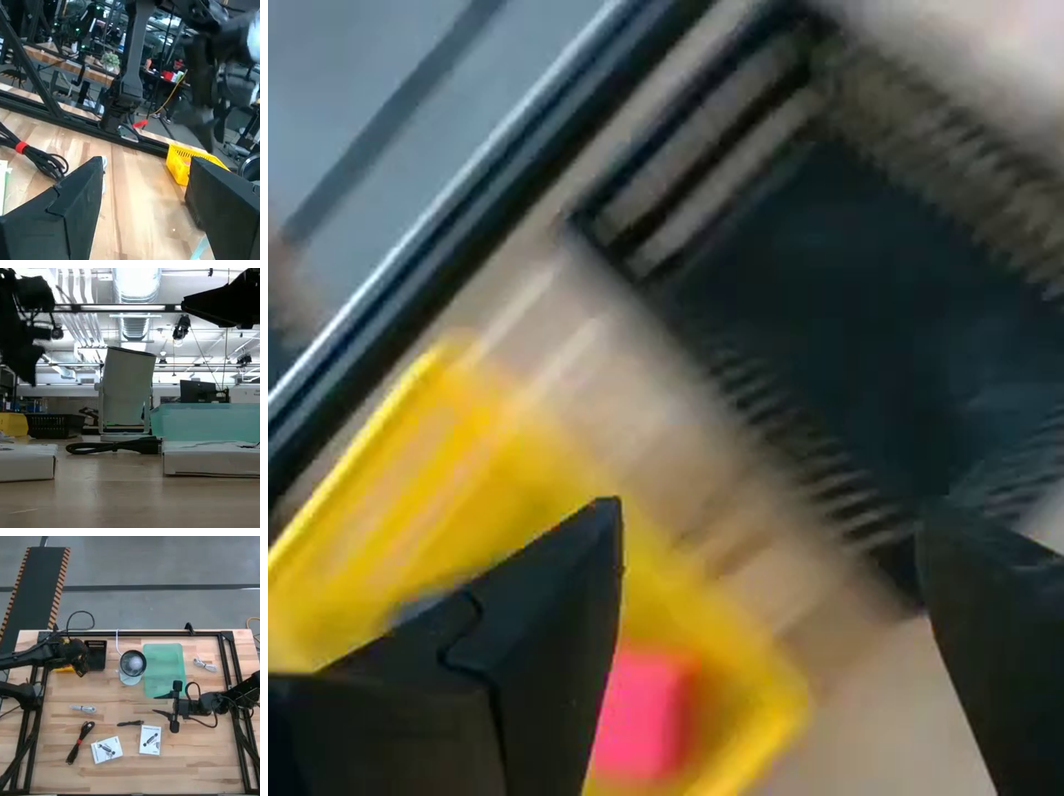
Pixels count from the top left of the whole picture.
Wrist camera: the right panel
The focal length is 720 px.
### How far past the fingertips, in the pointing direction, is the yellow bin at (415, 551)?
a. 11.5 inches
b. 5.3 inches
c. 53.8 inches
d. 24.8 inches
b

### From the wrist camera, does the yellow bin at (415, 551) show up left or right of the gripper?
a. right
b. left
b

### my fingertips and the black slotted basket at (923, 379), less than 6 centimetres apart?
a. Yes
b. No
b

